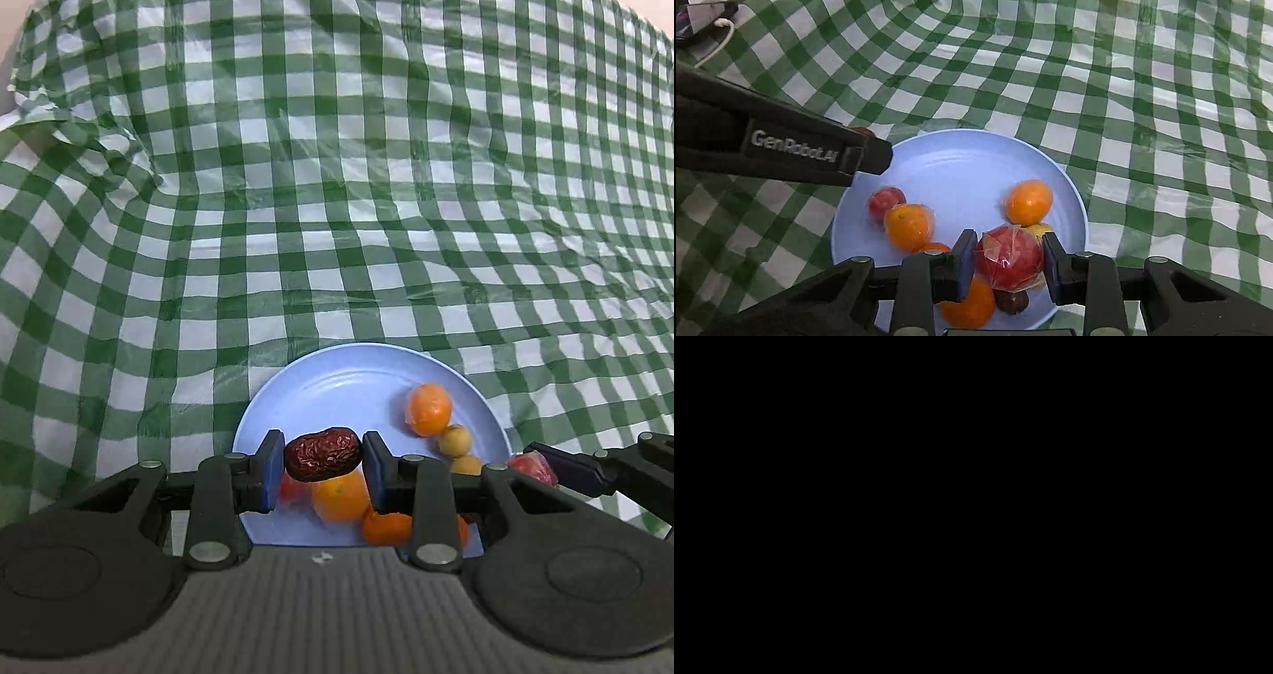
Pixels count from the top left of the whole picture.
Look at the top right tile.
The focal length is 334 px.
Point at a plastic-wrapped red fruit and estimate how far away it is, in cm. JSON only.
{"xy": [1008, 257], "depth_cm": 12.8}
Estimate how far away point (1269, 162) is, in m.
0.33
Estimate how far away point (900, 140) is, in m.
0.33
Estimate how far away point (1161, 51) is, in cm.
43.8
